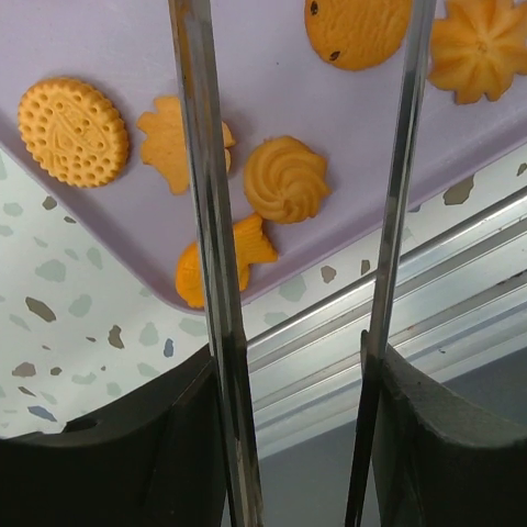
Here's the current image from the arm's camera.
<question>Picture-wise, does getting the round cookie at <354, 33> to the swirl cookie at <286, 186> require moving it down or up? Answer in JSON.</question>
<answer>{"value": "down"}</answer>
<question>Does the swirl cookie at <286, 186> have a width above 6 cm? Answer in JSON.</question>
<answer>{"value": false}</answer>
